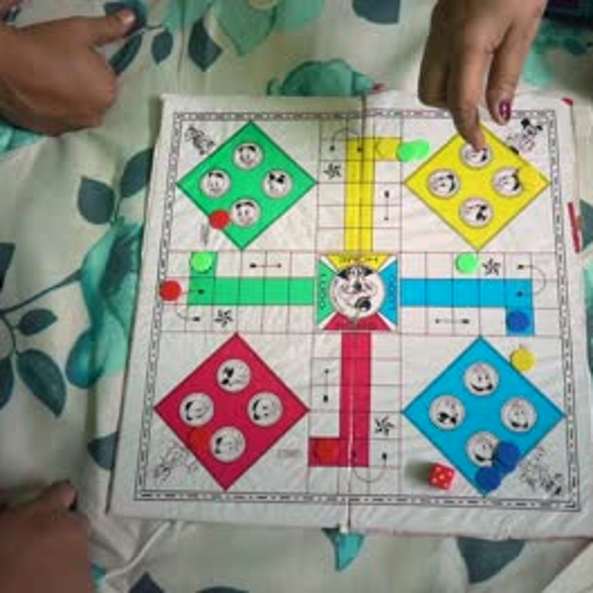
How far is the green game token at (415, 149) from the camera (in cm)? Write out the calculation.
Opposite edges: (396, 154), (430, 148)
Actual size: about 3.2 cm
Size in pixels = sqrt((430 - 396)^2 + (154 - 148)^2) = 35 px
Focal length: about 760 px
Distance = focal length * actual size / size in pixels = 760 * 3.2 / 35 = 69.5 cm
